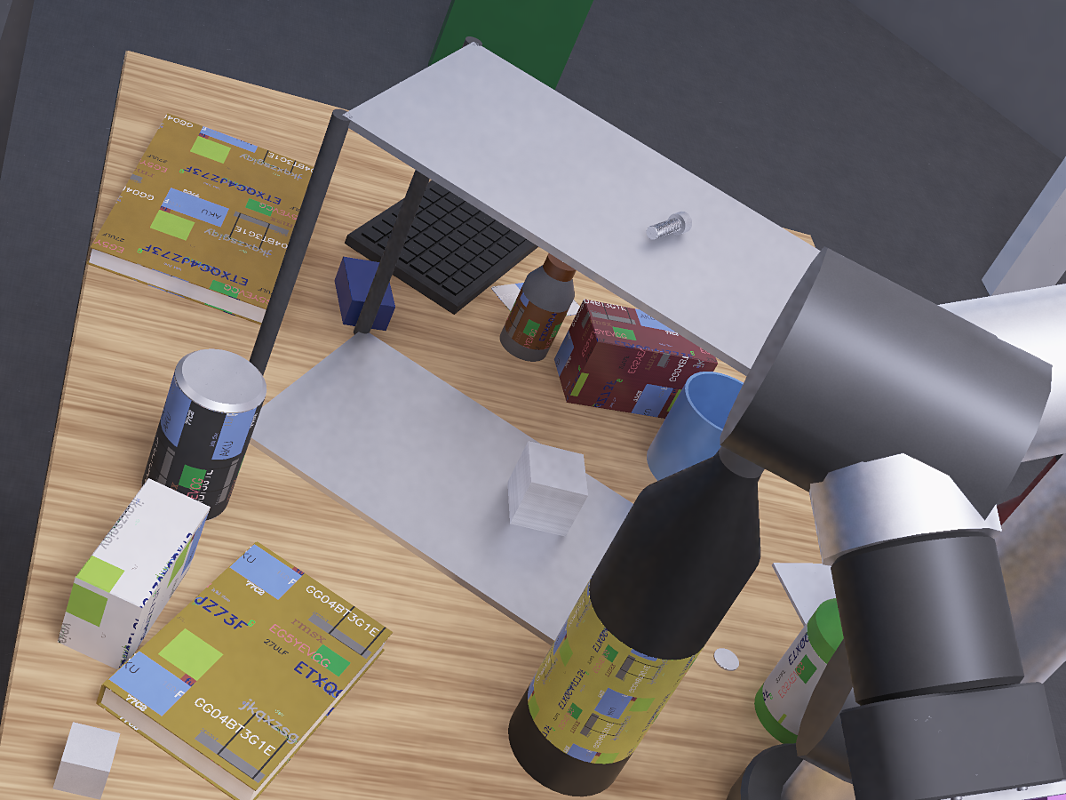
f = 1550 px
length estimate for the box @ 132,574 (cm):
12.6
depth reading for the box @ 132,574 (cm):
101.4
